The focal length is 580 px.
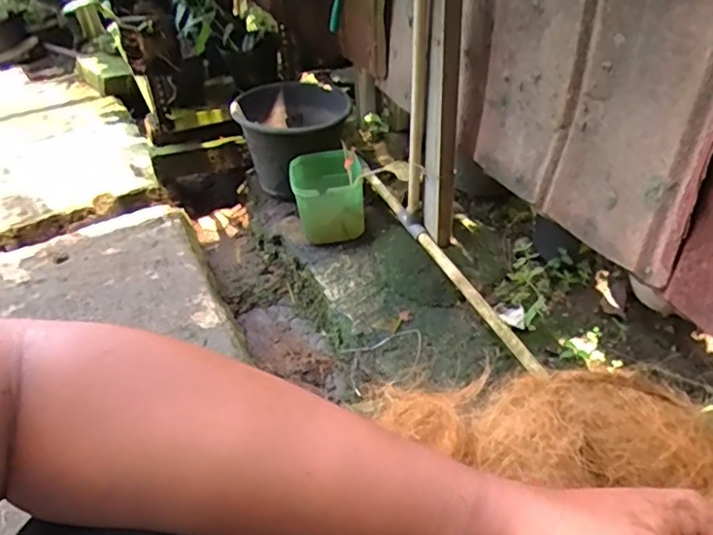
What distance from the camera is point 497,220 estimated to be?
125.5cm

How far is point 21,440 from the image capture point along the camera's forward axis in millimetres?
253

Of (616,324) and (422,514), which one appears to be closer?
(422,514)

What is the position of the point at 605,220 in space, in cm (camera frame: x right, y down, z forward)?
(34.4, -6.5, 80.5)

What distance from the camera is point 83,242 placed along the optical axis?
1.345 metres

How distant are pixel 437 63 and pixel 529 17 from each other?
162 millimetres

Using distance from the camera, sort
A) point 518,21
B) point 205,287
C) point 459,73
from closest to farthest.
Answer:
point 518,21 → point 459,73 → point 205,287

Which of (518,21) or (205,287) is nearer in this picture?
(518,21)

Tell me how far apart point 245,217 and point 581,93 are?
3.067 feet

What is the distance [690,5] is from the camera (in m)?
0.617

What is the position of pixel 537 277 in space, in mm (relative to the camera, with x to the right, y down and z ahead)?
(335, 19, 1080)

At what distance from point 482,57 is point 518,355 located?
48.7 cm

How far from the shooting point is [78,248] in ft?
4.357

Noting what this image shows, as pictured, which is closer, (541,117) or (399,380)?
(541,117)

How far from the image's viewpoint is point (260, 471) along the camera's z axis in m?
0.261

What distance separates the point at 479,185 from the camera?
4.168 ft

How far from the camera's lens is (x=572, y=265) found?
3.585ft

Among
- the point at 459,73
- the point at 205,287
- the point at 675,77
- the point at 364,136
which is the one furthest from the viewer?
the point at 364,136

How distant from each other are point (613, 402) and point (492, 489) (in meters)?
0.530

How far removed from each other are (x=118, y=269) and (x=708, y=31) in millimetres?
1124

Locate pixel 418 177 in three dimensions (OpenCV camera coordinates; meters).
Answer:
(0.117, -0.171, 1.109)

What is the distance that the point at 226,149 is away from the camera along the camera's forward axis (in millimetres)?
1503

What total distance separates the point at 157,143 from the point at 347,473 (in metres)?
1.340
